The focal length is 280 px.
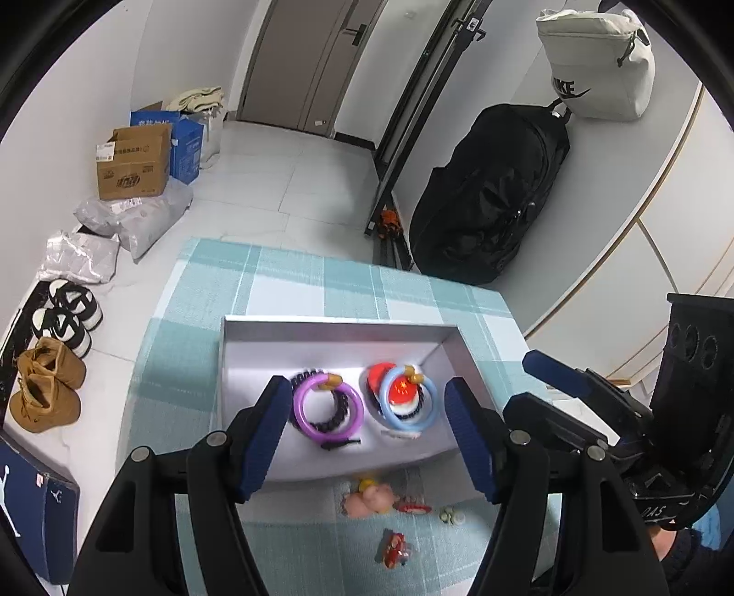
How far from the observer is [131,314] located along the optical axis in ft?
1.900

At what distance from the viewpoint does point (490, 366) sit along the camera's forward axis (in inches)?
11.91

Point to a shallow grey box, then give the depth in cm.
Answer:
[330, 337], 19.6 cm

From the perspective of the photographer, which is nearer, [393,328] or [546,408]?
[546,408]

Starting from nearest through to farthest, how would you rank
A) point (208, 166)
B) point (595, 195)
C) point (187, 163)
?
point (595, 195) < point (187, 163) < point (208, 166)

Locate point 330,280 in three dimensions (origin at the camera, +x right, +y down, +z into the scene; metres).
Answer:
(-0.039, -0.035, 0.305)

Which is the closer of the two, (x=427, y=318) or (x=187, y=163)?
(x=427, y=318)

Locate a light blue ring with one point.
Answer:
(409,404)

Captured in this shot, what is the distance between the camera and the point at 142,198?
2.217 feet

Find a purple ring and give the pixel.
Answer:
(327,408)

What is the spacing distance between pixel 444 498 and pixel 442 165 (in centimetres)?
105.3

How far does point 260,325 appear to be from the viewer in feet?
0.550

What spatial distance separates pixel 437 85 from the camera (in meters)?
0.680

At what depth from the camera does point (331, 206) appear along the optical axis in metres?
1.264

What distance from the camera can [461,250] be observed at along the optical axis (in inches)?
21.08

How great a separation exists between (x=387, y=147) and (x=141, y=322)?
6.503ft

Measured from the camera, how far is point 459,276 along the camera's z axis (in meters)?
0.569

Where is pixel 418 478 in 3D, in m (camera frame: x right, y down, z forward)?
(0.040, 0.129, 0.191)

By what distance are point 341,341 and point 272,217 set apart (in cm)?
102.1

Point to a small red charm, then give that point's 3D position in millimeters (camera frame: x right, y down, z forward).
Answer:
(395,548), at (19, 153, 136)

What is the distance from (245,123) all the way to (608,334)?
8.681ft

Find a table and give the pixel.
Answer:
[294, 294]
